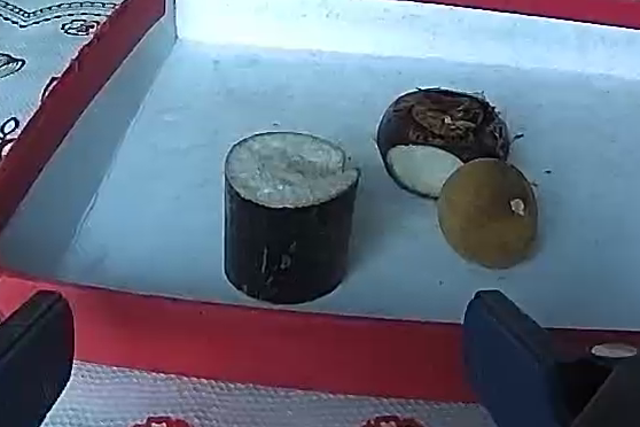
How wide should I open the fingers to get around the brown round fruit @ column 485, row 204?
1.1 in

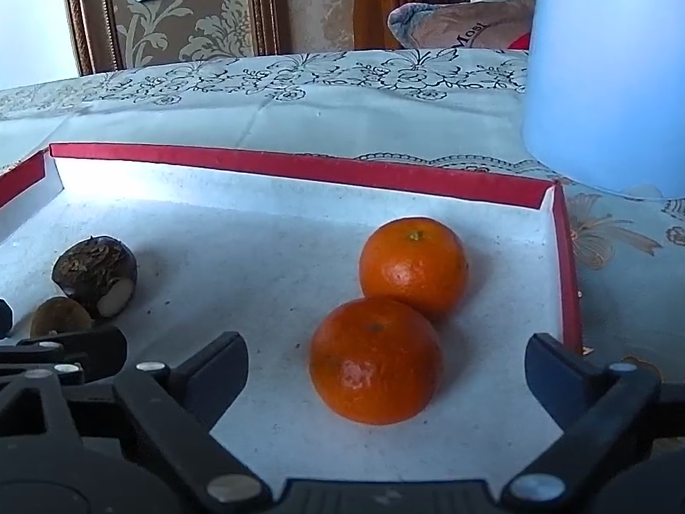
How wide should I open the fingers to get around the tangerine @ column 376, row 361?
1.7 in

